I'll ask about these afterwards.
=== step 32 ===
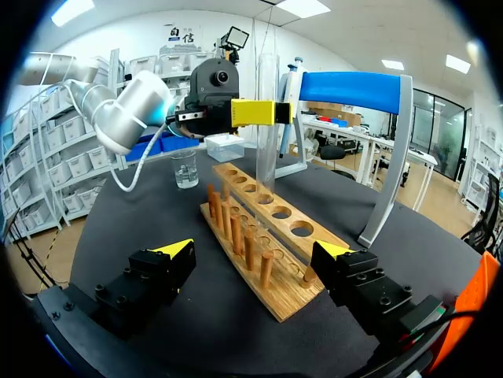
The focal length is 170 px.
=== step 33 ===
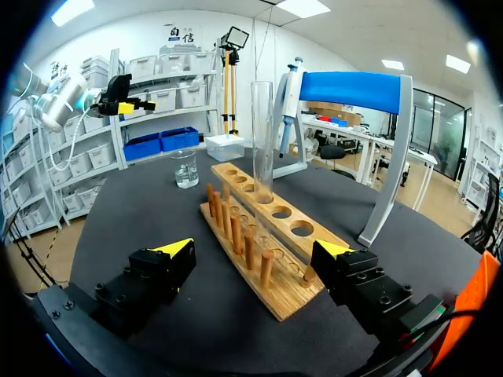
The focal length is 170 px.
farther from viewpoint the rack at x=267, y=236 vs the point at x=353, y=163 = point at x=353, y=163
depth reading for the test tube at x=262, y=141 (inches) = 6
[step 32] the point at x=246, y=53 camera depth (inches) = 80
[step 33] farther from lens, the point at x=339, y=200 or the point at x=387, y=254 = point at x=339, y=200
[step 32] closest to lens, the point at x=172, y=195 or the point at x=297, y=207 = point at x=297, y=207
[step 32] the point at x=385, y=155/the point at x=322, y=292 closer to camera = point at x=322, y=292
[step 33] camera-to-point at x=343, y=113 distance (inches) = 102
